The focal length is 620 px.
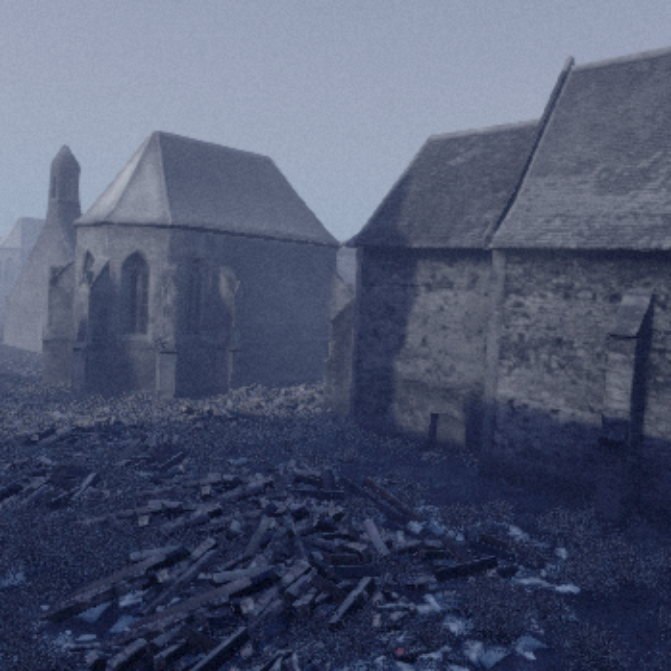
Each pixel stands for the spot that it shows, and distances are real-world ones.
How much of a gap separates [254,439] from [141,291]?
973 cm

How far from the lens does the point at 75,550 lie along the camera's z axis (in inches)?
482

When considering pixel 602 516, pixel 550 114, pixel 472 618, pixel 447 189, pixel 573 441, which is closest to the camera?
pixel 472 618

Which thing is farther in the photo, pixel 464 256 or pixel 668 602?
pixel 464 256

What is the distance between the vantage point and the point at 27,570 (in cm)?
1200

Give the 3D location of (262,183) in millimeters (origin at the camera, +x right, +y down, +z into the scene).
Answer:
(-3766, -8088, 32462)

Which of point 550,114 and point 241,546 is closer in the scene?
point 241,546

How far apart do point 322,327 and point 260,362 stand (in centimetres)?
443

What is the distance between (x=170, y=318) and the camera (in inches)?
1038

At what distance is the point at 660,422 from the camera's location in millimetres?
14764

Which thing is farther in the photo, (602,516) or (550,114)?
(550,114)

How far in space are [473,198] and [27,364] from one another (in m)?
26.0

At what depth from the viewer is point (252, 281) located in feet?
99.3

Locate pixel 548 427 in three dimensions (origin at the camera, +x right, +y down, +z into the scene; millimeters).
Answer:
(6005, 2549, 16953)

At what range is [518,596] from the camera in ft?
35.8

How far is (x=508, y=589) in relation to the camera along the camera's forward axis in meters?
11.0

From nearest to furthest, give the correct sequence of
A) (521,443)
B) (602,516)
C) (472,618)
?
(472,618) → (602,516) → (521,443)

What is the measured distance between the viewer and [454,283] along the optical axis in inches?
784

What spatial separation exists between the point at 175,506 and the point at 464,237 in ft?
37.5

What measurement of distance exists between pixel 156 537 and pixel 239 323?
16497 mm

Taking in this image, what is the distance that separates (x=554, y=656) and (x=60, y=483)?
37.4 ft

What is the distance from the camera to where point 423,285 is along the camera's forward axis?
20834 mm

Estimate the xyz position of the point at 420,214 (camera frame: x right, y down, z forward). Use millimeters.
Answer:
(3049, -4338, 21458)
